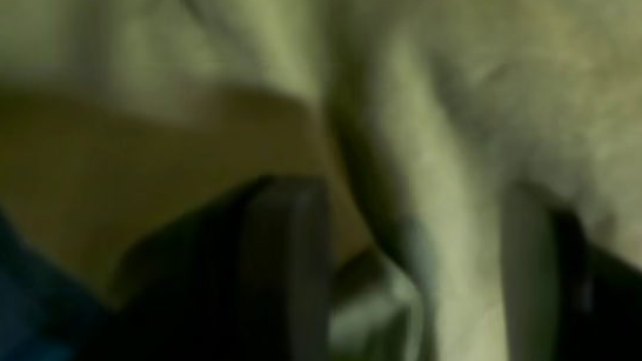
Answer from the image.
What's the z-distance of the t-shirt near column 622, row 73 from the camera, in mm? 131
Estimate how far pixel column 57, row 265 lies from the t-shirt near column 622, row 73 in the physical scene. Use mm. 118
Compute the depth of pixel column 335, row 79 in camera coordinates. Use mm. 122
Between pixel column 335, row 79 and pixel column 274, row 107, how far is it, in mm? 12
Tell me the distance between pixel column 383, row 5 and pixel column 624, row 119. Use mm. 55
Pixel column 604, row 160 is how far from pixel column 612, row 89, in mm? 15
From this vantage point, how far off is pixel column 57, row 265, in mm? 126
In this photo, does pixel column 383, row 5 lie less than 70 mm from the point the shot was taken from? no
